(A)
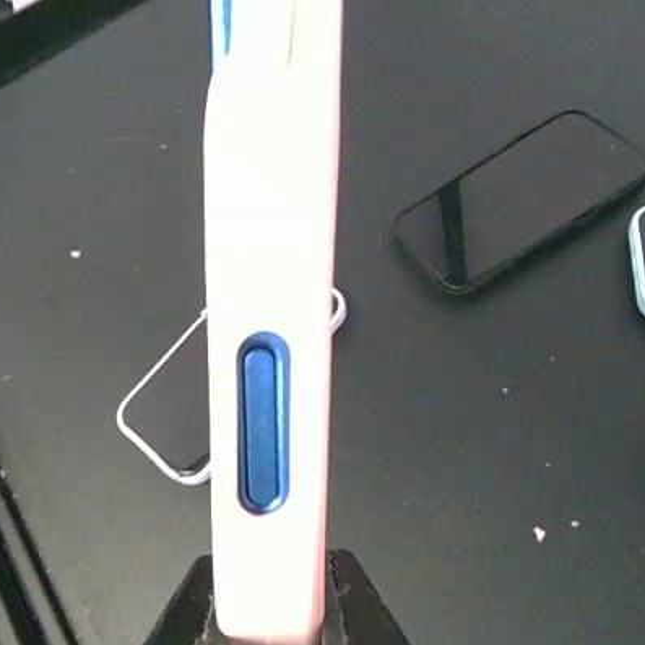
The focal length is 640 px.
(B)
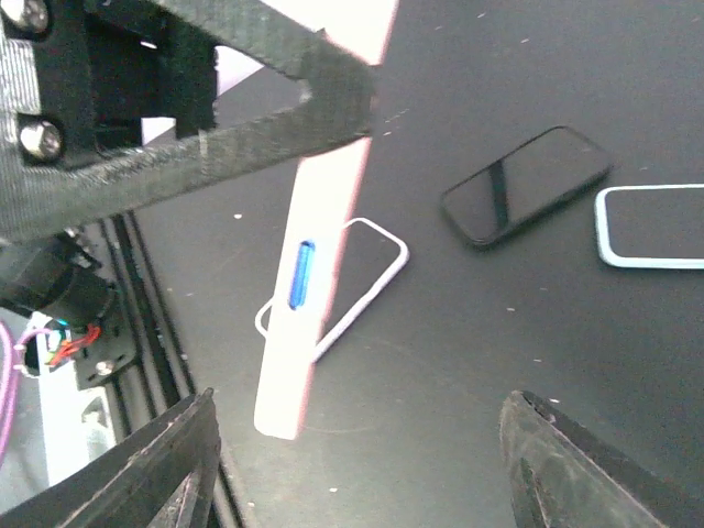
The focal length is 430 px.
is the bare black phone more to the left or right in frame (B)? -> right
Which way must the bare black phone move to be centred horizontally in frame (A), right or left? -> left
